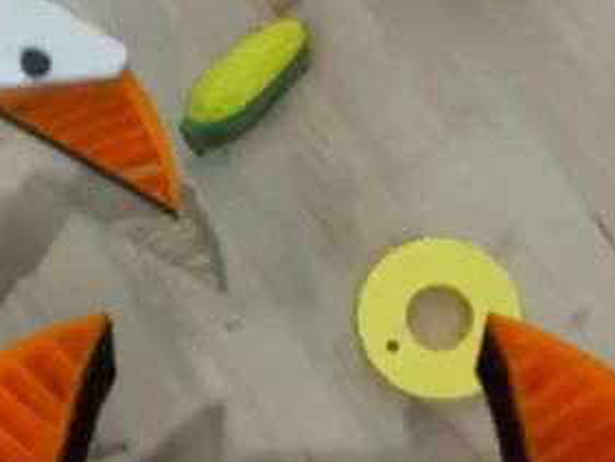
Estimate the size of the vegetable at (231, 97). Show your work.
Actual size: about 9.4 cm
Edge pixels: (188, 141), (304, 25)
Size in pixels = sqrt((304 - 188)^2 + (141 - 25)^2) = 164 px
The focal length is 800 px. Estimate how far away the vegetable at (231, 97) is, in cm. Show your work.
Depth = focal length * actual size / size in pixels = 800 * 9.4 / 164 = 45.9 cm
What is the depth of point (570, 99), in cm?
46.5
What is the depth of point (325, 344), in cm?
44.1
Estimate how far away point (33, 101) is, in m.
0.292
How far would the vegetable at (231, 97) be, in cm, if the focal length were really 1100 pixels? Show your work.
Depth = focal length * actual size / size in pixels = 1100 * 9.4 / 164 = 63.0 cm
